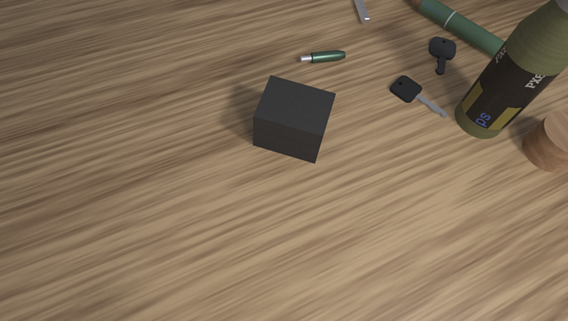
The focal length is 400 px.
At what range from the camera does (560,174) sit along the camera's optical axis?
33.4 cm

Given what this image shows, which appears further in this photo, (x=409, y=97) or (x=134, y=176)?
(x=409, y=97)

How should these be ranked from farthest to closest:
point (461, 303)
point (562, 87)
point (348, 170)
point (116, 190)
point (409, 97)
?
point (562, 87)
point (409, 97)
point (348, 170)
point (116, 190)
point (461, 303)

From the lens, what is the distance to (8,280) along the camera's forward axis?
10.29 inches

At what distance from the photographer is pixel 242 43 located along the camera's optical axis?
1.247ft

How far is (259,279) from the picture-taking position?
274 mm

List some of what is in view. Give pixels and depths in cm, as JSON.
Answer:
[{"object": "cylinder", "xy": [548, 143], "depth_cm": 31.6}, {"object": "plug", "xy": [323, 56], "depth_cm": 36.7}, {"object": "key", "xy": [412, 93], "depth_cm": 36.1}, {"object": "marker", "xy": [459, 25], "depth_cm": 39.5}, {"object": "bottle", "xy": [517, 72], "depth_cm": 28.1}, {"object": "block", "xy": [292, 118], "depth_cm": 29.1}]

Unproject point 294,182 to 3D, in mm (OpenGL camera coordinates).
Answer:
(8, -17, -312)

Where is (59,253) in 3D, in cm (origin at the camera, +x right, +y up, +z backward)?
(-15.4, -6.4, -27.2)

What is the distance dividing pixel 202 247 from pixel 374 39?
0.26 m

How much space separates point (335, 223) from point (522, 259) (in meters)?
0.14

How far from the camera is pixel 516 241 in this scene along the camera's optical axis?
0.991 ft

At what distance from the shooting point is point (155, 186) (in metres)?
0.30

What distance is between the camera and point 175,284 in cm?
26.8

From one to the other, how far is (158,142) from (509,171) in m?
0.29

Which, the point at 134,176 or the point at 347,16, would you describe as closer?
the point at 134,176

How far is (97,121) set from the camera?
1.069 ft

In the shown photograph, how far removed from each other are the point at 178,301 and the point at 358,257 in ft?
0.42
